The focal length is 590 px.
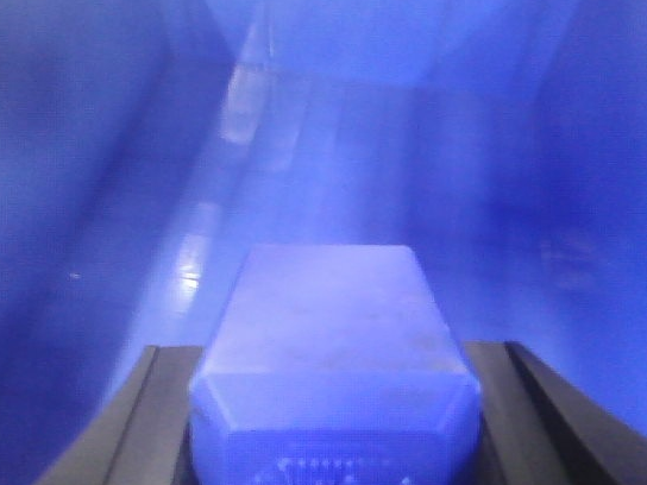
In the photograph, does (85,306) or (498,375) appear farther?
(85,306)

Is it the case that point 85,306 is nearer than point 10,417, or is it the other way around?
point 10,417

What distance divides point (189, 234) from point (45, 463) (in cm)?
15.7

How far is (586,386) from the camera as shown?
1.065ft

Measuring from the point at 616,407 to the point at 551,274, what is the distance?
0.120m

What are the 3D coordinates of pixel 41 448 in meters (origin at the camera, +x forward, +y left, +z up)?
(0.311, 0.145, -0.106)

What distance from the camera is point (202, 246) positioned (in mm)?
394

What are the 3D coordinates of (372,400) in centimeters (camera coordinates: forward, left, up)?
(8.0, -0.7, -2.1)

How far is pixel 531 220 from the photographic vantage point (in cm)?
42.2

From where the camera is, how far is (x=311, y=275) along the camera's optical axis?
0.370ft

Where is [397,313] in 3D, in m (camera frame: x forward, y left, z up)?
(0.098, -0.012, -0.012)

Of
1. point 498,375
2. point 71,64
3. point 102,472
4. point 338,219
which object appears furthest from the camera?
point 338,219

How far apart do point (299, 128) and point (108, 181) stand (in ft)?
0.489

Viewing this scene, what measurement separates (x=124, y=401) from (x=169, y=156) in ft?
1.222

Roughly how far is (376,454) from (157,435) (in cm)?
3.0

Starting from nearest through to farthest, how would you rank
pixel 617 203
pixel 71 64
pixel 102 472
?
pixel 102 472
pixel 617 203
pixel 71 64

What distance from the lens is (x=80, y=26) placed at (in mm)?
361

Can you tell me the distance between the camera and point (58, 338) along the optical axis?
0.348m

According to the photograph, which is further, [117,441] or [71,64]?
[71,64]

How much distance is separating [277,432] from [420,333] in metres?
0.028

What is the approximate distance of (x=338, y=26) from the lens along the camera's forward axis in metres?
0.475

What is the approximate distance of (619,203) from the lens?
0.314 metres

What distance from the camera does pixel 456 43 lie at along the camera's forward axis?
47.2cm
